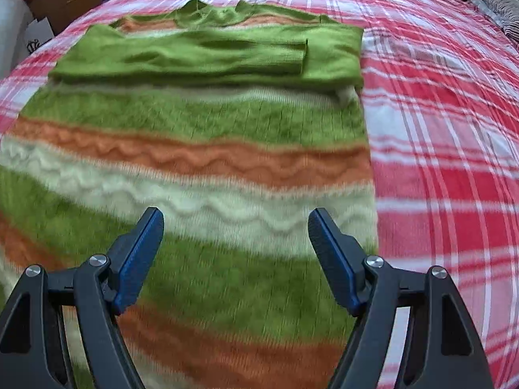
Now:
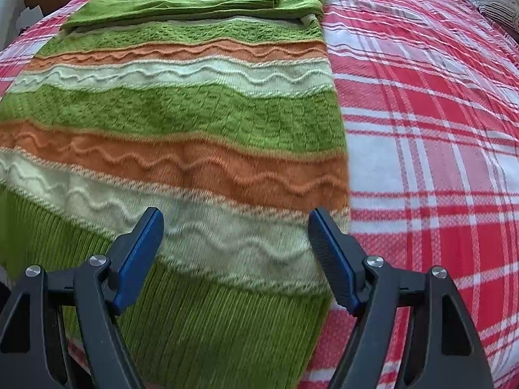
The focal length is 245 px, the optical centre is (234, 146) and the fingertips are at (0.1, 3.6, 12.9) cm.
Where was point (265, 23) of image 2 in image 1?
[292, 103]
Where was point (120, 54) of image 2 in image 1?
[105, 143]
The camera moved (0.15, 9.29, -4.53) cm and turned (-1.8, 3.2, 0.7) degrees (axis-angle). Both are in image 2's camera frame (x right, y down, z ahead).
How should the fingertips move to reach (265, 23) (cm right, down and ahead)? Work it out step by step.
Same point in image 1: (292, 103)
Lens distortion: too large to triangulate
Depth ≈ 24.1 cm
Right of the camera ≈ 3.4 cm
Down from the camera ≈ -13.5 cm
Offset = (right, down, depth) - fingertips = (3.4, -13.5, 24.1) - (0.1, 3.6, 12.9) = (3.3, -17.1, 11.2) cm
Is that point where the fingertips would close? no
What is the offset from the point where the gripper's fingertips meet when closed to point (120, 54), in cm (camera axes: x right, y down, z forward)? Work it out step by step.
Same point in image 1: (105, 143)
Lens distortion: too large to triangulate
Depth ≈ 23.0 cm
Right of the camera ≈ -12.4 cm
Down from the camera ≈ -10.0 cm
Offset = (right, down, depth) - fingertips = (-12.4, -10.0, 23.0) - (0.1, 3.6, 12.9) = (-12.5, -13.6, 10.1) cm
Is that point where the fingertips would close? no
